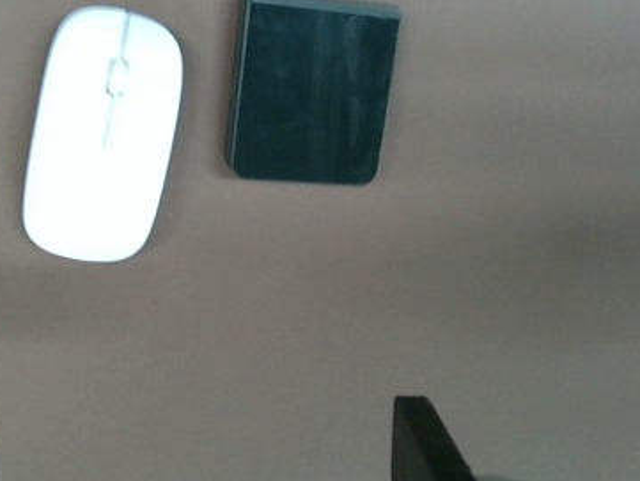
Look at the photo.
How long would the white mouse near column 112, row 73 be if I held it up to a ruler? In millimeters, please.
108 millimeters
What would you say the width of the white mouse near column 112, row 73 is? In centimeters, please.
5.7 centimeters
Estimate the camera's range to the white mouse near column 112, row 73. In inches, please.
11.1 inches
